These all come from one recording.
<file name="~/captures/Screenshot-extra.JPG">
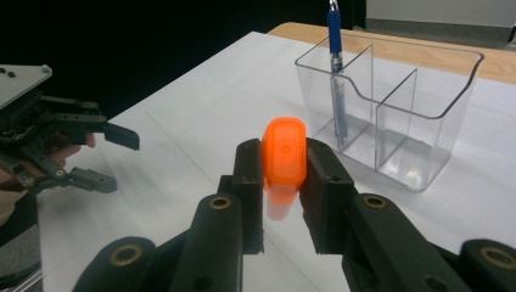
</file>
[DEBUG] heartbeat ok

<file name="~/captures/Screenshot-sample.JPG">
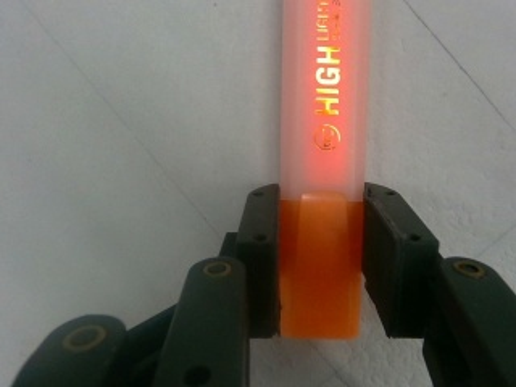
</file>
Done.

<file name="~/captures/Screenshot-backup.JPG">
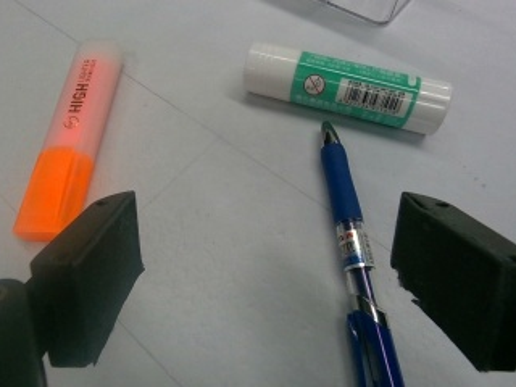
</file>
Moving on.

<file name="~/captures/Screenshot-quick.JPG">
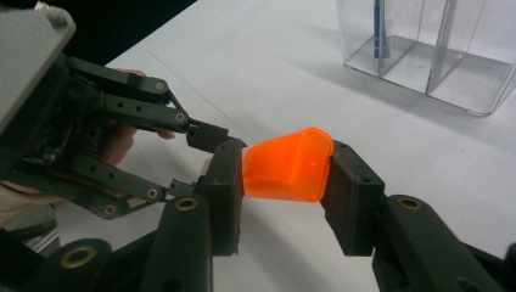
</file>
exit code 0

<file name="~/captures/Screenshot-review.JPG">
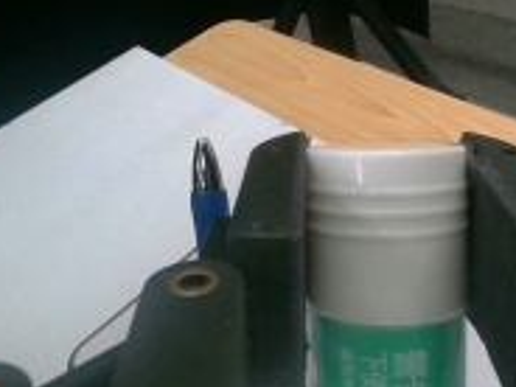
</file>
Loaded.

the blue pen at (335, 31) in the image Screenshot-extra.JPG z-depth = 25 cm
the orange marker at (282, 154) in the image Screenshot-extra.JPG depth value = 9 cm
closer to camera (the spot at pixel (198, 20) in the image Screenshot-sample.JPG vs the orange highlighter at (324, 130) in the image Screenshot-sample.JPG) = the orange highlighter at (324, 130) in the image Screenshot-sample.JPG
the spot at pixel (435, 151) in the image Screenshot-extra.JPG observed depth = 19 cm
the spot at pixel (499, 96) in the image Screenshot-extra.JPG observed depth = 27 cm
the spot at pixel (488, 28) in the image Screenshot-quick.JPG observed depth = 21 cm
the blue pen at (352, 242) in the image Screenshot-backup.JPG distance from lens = 14 cm
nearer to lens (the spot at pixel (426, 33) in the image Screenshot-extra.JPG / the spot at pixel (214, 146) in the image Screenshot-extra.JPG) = the spot at pixel (214, 146) in the image Screenshot-extra.JPG
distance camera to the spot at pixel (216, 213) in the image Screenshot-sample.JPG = 11 cm
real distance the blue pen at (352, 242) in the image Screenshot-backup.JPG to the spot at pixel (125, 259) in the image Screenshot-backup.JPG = 9 cm
